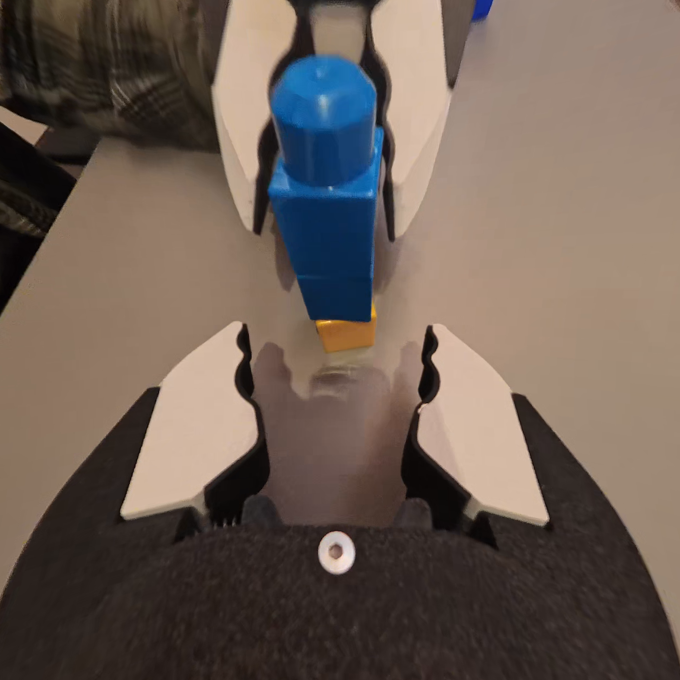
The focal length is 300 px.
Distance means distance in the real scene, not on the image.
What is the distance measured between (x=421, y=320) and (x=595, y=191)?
172 millimetres

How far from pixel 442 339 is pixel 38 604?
0.380 ft

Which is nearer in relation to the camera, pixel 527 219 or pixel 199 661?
pixel 199 661

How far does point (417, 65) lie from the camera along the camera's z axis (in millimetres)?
114

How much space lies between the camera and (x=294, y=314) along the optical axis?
202mm

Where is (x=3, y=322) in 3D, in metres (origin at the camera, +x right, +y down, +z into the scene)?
(-0.241, -0.012, 0.216)

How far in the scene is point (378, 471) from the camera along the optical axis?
15.8cm

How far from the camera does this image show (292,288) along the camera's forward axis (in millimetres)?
210

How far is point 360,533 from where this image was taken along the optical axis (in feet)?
0.17

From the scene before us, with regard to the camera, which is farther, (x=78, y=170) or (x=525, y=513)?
(x=78, y=170)

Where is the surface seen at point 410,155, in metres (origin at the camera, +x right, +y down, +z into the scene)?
(0.027, -0.070, 0.116)

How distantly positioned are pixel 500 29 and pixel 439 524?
47.9 centimetres

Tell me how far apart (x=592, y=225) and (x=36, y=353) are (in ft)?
1.29

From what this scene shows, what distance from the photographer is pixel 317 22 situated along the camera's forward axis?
0.14 metres

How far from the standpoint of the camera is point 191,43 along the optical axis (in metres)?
0.21

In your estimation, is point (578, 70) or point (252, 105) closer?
point (252, 105)

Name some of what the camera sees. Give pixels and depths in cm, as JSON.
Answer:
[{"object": "tower", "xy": [326, 219], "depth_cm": 9.3}, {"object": "yellow block", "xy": [347, 336], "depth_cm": 16.8}]

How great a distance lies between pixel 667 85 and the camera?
270 mm
